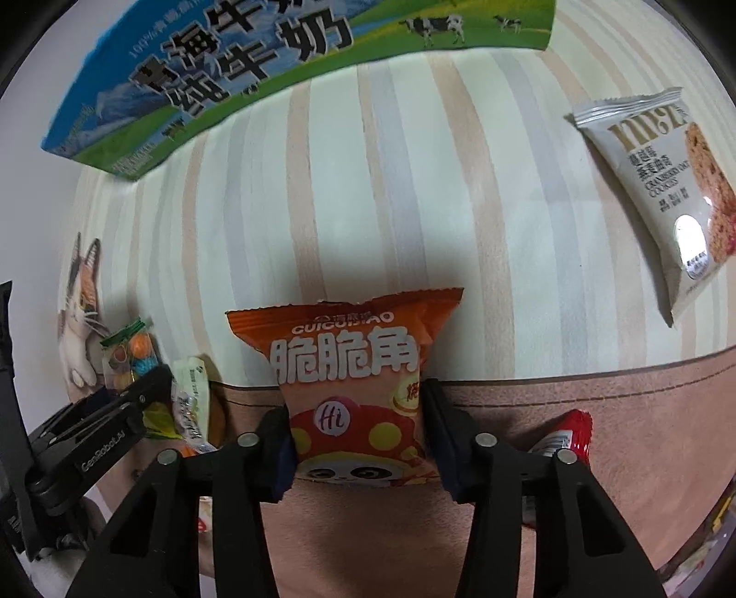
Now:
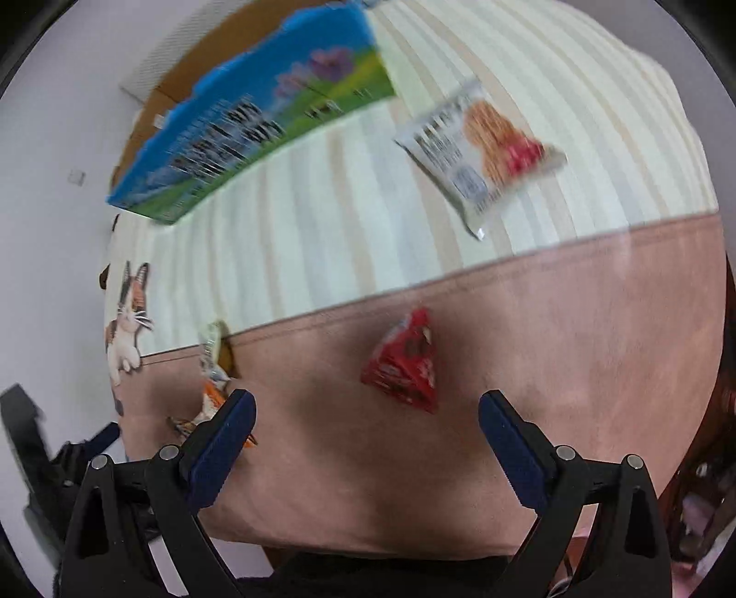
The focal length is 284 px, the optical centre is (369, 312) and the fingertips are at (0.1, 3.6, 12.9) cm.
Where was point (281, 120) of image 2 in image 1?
[357, 19]
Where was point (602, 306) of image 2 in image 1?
out of view
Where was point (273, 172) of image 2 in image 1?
[321, 107]
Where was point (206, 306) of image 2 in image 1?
[181, 327]
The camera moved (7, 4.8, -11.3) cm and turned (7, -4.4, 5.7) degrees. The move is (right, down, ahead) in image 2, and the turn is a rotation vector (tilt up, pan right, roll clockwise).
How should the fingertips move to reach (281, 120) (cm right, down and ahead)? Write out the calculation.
In image 1: (357, 19)
Lens distortion: too large to triangulate
Estimated depth ≈ 20.3 cm
Right of the camera ≈ -7.9 cm
Down from the camera ≈ -17.3 cm
From the fingertips = (right, down, depth) - fingertips = (-7.9, -17.3, 20.3) - (0.1, 3.6, 12.9) = (-8.0, -20.9, 7.4) cm
If I closed now, would that point be between the fingertips? no
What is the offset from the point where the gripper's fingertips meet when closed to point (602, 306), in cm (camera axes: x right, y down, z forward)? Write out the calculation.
In image 1: out of view, so can't triangulate
Estimated depth ≈ 13.3 cm
Right of the camera ≈ 14.7 cm
Down from the camera ≈ -0.4 cm
From the fingertips = (right, down, depth) - fingertips = (14.7, -0.4, 13.3) - (0.1, 3.6, 12.9) = (14.6, -4.0, 0.4) cm
If I closed now, would that point be between the fingertips? no
